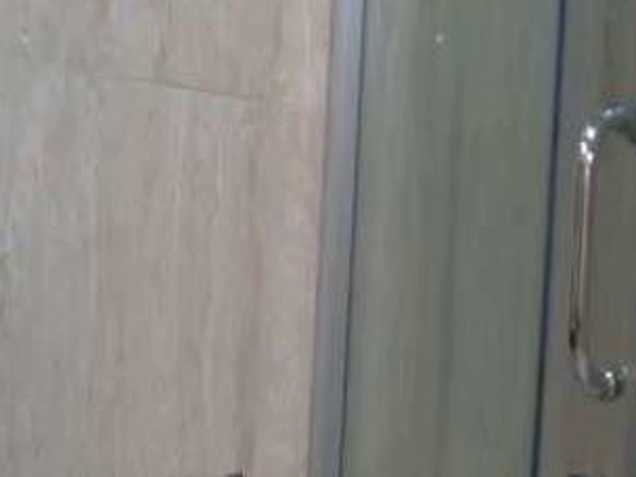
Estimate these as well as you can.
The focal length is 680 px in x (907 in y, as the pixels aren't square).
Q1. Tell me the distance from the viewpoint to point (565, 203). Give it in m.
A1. It's roughly 0.506 meters from the lens.

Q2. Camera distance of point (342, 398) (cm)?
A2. 84.9 centimeters or so.

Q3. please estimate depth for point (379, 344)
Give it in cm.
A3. The depth is 86.5 centimeters.

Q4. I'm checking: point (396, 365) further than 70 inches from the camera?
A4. no

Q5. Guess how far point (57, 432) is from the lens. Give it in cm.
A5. Close to 76.4 centimeters.

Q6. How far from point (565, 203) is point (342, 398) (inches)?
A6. I'd say 16.3 inches.

